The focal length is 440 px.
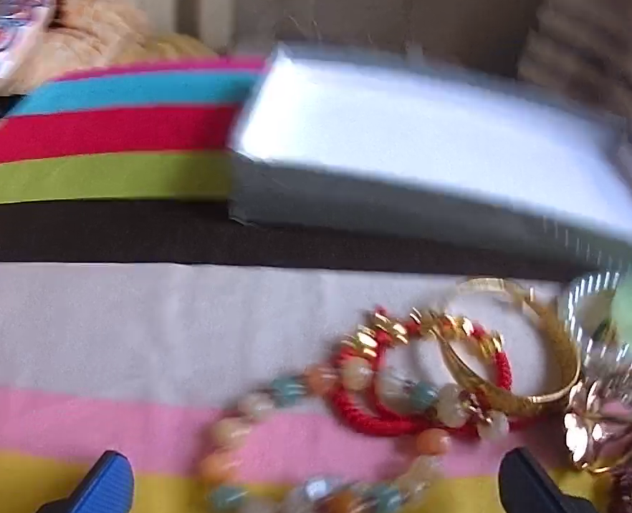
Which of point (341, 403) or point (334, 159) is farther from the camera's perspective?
point (334, 159)

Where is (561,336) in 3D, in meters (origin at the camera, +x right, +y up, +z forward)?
(0.102, -0.030, 0.161)

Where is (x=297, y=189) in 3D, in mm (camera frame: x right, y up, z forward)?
(-7, 27, 180)

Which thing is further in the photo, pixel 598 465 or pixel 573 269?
pixel 573 269

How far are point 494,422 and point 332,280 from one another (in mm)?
83

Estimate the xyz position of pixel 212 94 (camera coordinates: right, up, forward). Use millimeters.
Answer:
(-74, 120, 302)

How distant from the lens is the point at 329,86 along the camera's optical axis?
1.024 feet

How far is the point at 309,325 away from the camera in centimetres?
15.8

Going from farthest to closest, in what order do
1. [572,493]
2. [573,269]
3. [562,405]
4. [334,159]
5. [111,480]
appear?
[334,159]
[573,269]
[562,405]
[572,493]
[111,480]

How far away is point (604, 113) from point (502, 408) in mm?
813

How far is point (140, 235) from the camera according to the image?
0.186 meters

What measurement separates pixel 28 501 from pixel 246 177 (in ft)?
0.471

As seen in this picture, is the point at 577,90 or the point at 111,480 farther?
the point at 577,90

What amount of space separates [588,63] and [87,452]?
2.937 feet

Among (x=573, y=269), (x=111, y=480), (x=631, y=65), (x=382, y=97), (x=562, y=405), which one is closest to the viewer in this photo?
(x=111, y=480)

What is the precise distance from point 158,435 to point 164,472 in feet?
0.041

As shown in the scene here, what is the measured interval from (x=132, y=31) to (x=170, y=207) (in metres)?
0.821

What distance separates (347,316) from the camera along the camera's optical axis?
16.3 cm

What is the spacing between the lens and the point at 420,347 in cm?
15.4

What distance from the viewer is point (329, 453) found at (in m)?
0.122

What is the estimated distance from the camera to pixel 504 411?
0.427 ft

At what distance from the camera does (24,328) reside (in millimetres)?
144

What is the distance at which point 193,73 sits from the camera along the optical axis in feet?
1.090
